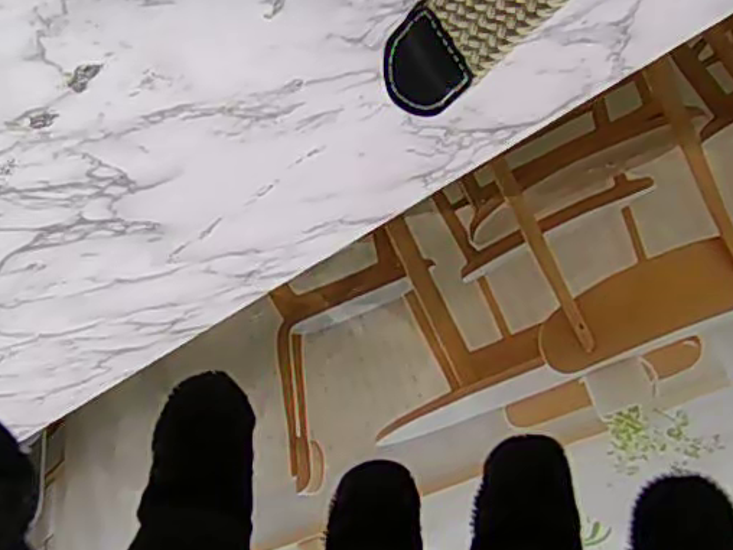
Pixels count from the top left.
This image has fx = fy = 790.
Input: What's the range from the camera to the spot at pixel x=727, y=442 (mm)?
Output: Around 549 mm.
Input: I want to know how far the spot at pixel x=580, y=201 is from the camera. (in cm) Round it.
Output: Roughly 62 cm from the viewpoint.
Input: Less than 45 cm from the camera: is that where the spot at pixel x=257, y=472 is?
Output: No.
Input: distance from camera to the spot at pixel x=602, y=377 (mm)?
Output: 592 mm or so.
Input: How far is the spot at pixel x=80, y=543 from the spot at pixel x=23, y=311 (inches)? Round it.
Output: About 19 in.
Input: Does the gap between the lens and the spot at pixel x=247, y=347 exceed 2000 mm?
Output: No.
